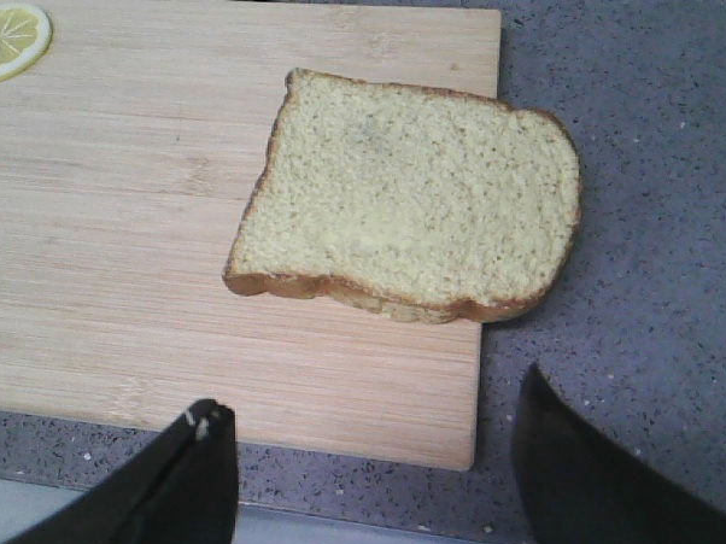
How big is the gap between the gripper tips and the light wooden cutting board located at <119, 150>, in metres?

It measures 0.245 metres.

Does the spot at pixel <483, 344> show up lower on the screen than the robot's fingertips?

No.

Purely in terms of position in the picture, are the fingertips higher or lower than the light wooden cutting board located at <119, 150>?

In the picture, the fingertips appear lower than the light wooden cutting board located at <119, 150>.

